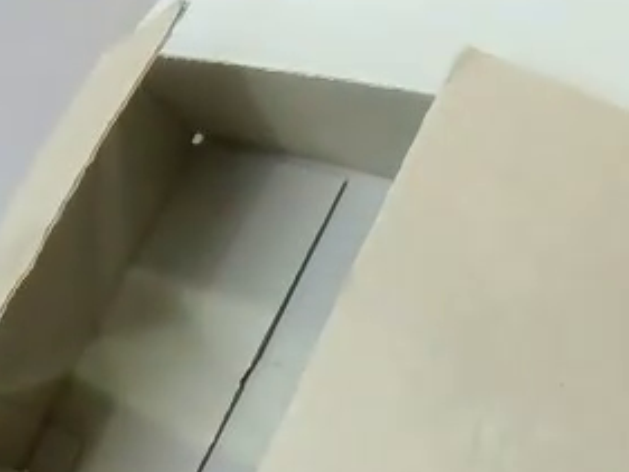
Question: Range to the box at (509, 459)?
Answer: 21.6 cm

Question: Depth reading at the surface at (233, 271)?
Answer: 45.7 cm

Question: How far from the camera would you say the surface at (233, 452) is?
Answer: 41.1 cm

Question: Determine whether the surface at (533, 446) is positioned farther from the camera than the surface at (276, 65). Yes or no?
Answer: no

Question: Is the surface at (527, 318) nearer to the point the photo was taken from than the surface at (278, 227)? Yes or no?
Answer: yes

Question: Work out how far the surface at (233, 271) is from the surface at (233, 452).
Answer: 10.3 cm

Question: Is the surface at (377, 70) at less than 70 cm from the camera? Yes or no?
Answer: yes

